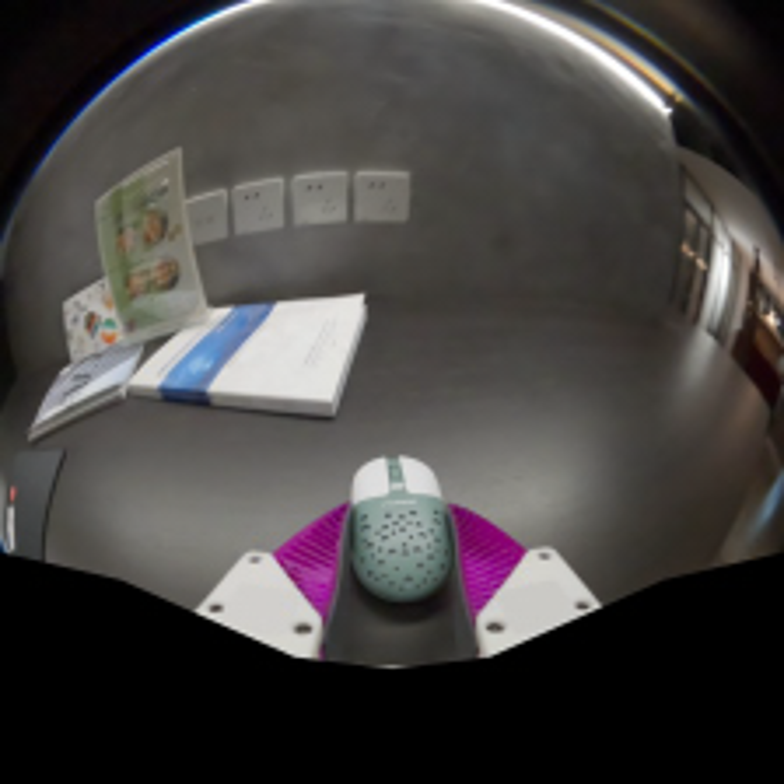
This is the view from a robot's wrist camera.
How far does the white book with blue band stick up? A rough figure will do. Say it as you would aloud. four centimetres
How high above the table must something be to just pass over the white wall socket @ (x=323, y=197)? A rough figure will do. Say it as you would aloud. twenty-three centimetres
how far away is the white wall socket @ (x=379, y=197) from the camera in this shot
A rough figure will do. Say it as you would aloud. forty-three centimetres
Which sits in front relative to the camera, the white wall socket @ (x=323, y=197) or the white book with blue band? the white book with blue band
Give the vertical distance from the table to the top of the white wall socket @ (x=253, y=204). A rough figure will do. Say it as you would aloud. twenty-three centimetres
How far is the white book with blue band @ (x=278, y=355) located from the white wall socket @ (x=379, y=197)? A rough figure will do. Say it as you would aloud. thirty-one centimetres
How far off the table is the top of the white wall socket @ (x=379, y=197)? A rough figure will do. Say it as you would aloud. twenty-two centimetres
